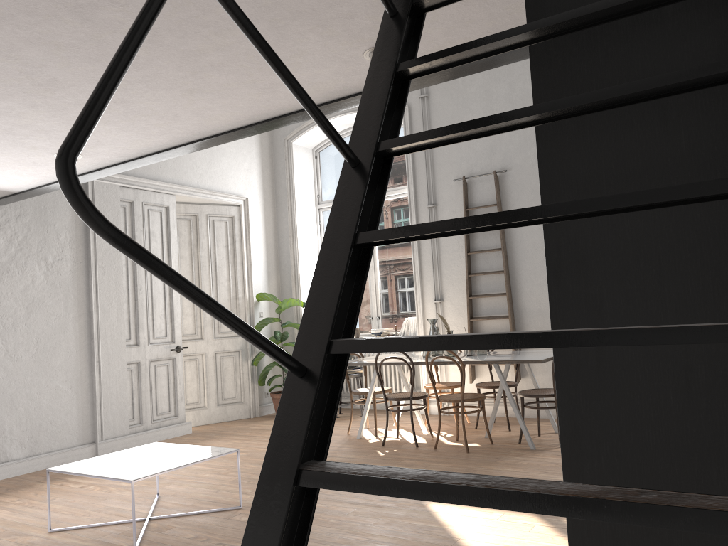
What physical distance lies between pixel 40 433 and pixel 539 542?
4726mm

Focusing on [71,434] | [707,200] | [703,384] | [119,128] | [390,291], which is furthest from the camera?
[390,291]

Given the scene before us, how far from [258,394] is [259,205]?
2.58 meters

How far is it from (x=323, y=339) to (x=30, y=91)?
108 inches

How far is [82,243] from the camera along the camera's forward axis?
6.42 meters

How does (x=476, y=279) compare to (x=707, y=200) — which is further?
(x=476, y=279)

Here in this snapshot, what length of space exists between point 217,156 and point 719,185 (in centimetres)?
772

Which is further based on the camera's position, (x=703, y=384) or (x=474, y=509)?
(x=474, y=509)

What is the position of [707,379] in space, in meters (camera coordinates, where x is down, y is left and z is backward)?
(0.24, -0.81, -1.49)

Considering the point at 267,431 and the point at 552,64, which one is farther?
the point at 267,431

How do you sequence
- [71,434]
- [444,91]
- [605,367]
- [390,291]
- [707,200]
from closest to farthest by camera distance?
[707,200] < [605,367] < [71,434] < [444,91] < [390,291]

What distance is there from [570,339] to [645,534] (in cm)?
90

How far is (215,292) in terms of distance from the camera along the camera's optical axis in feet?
26.7

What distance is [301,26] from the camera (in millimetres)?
2657

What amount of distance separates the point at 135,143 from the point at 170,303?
346cm

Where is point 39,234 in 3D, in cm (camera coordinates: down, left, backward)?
(-42, 311, -605)

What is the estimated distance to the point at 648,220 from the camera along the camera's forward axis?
61.5 inches

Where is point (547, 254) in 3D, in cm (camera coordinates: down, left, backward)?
(-6, -49, -170)

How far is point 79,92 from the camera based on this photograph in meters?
3.22

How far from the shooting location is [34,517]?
4305 millimetres

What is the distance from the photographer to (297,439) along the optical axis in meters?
1.11

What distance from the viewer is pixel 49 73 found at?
9.75 feet

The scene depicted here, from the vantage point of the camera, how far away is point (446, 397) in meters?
5.72
